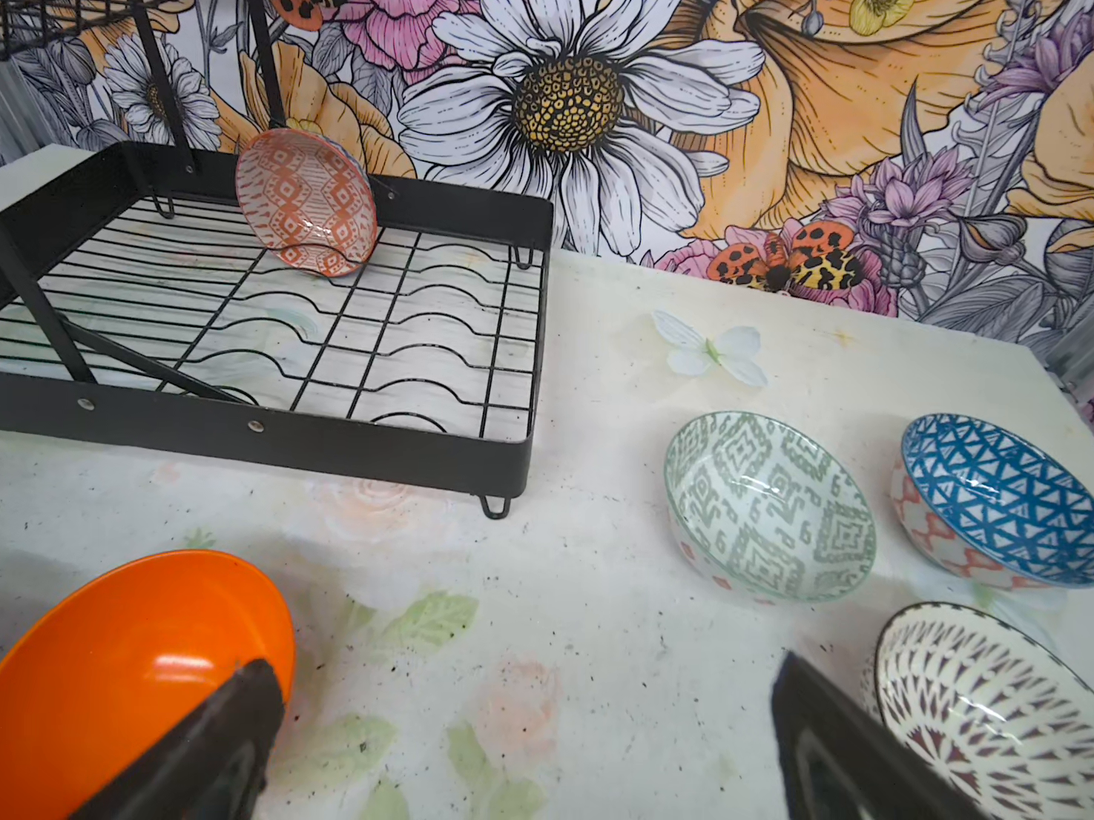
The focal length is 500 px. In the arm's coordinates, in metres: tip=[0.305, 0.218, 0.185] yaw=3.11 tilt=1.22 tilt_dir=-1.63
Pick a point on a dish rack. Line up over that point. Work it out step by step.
Dish rack: pixel (366, 455)
Spot straight below the gripper: (493, 808)
Offset right in the picture ~ -0.083 m
Offset up in the picture ~ 0.143 m
Picture right, in the arm's axes = (cos(yaw), sin(yaw)) = (cos(3.11), sin(3.11)) = (-1.000, 0.032)
Picture up, in the arm's axes = (-sin(yaw), cos(yaw)) = (-0.032, -1.000)
Move = offset right * picture right + offset up * picture up = -0.083 * (-1.000, 0.032) + 0.143 * (-0.032, -1.000) = (0.078, -0.146) m
Target = tip + move = (0.305, 0.218) + (0.078, -0.146) = (0.383, 0.072) m
Length of the move = sqrt(0.078**2 + (-0.146)**2) = 0.166 m
Lined up before the move (within 0.02 m)? 0.166 >= 0.02, so no
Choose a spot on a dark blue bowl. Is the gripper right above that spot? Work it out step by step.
Dark blue bowl: pixel (1005, 497)
Spot straight below the gripper: (493, 808)
Offset right in the picture ~ 0.344 m
Offset up in the picture ~ 0.164 m
Picture right, in the arm's axes = (cos(yaw), sin(yaw)) = (cos(3.11), sin(3.11)) = (-1.000, 0.032)
Picture up, in the arm's axes = (-sin(yaw), cos(yaw)) = (-0.032, -1.000)
Move = offset right * picture right + offset up * picture up = 0.344 * (-1.000, 0.032) + 0.164 * (-0.032, -1.000) = (-0.349, -0.153) m
Target = tip + move = (0.305, 0.218) + (-0.349, -0.153) = (-0.044, 0.065) m
Length of the move = sqrt((-0.349)**2 + (-0.153)**2) = 0.381 m
Lined up (within 0.02 m)? 0.381 >= 0.02, so no
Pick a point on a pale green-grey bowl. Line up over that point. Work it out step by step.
Pale green-grey bowl: pixel (769, 505)
Spot straight below the gripper: (493, 808)
Offset right in the picture ~ 0.177 m
Offset up in the picture ~ 0.154 m
Picture right, in the arm's axes = (cos(yaw), sin(yaw)) = (cos(3.11), sin(3.11)) = (-1.000, 0.032)
Picture up, in the arm's axes = (-sin(yaw), cos(yaw)) = (-0.032, -1.000)
Move = offset right * picture right + offset up * picture up = 0.177 * (-1.000, 0.032) + 0.154 * (-0.032, -1.000) = (-0.182, -0.148) m
Target = tip + move = (0.305, 0.218) + (-0.182, -0.148) = (0.123, 0.070) m
Length of the move = sqrt((-0.182)**2 + (-0.148)**2) = 0.235 m
Lined up before the move (within 0.02 m)? 0.235 >= 0.02, so no
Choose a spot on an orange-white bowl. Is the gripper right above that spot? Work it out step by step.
Orange-white bowl: pixel (308, 199)
Spot straight below the gripper: (493, 808)
Offset right in the picture ~ -0.180 m
Offset up in the picture ~ 0.374 m
Picture right, in the arm's axes = (cos(yaw), sin(yaw)) = (cos(3.11), sin(3.11)) = (-1.000, 0.032)
Picture up, in the arm's axes = (-sin(yaw), cos(yaw)) = (-0.032, -1.000)
Move = offset right * picture right + offset up * picture up = -0.180 * (-1.000, 0.032) + 0.374 * (-0.032, -1.000) = (0.168, -0.380) m
Target = tip + move = (0.305, 0.218) + (0.168, -0.380) = (0.473, -0.162) m
Length of the move = sqrt(0.168**2 + (-0.380)**2) = 0.415 m
Lined up (within 0.02 m)? 0.415 >= 0.02, so no
